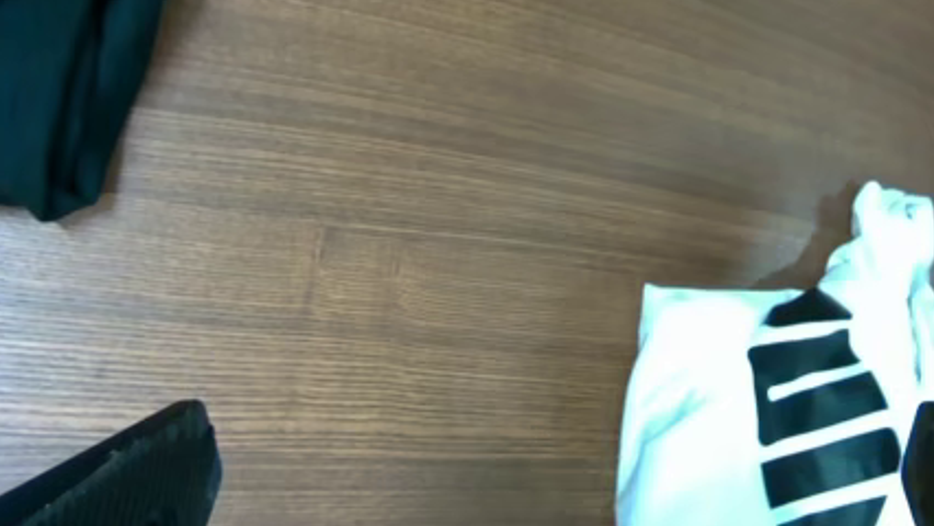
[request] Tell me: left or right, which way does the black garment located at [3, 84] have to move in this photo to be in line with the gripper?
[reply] Right
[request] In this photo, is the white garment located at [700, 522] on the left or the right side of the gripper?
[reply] Right
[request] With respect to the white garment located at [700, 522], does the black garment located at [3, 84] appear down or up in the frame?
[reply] Up
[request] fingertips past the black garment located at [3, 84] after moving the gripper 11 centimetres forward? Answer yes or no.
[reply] No
